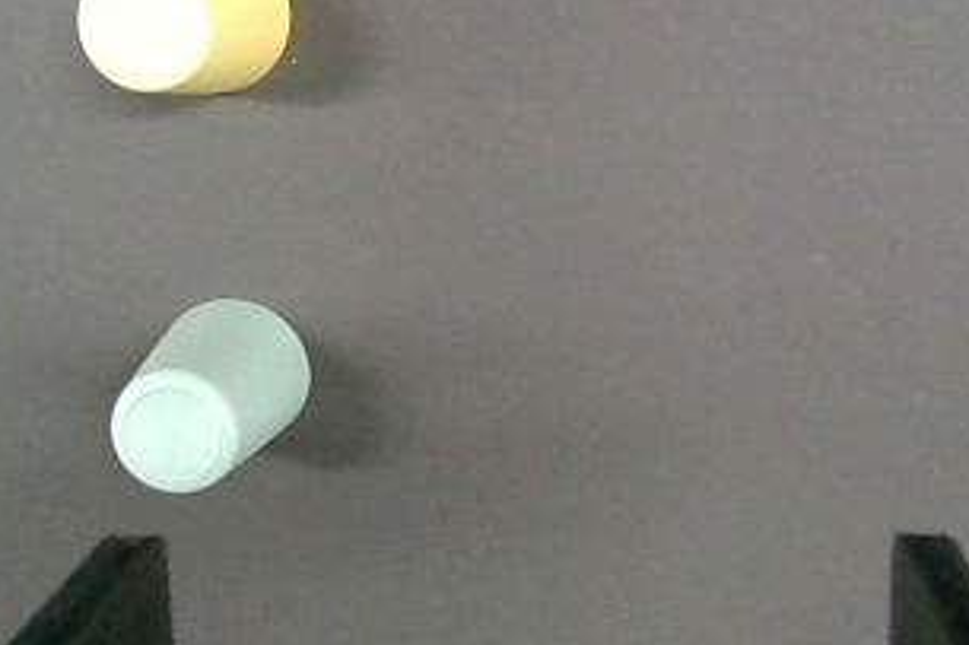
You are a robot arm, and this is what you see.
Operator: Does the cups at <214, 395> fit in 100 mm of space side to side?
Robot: Yes
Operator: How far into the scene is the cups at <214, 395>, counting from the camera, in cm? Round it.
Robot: 53
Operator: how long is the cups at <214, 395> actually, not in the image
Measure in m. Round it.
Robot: 0.10
